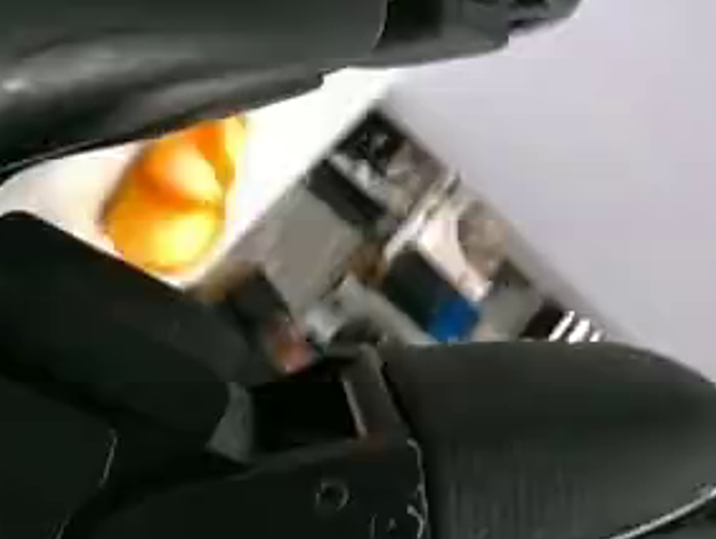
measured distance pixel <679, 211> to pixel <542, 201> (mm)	142
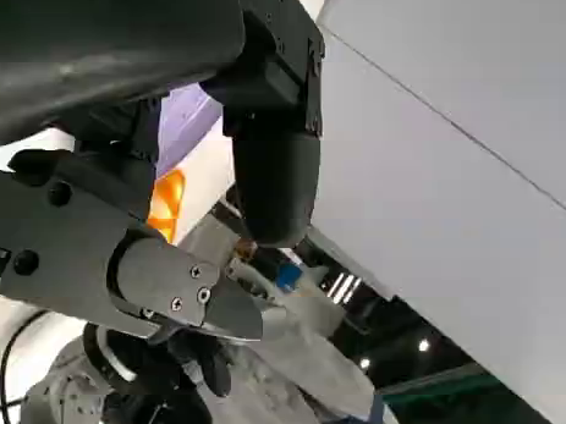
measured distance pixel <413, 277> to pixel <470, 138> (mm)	323
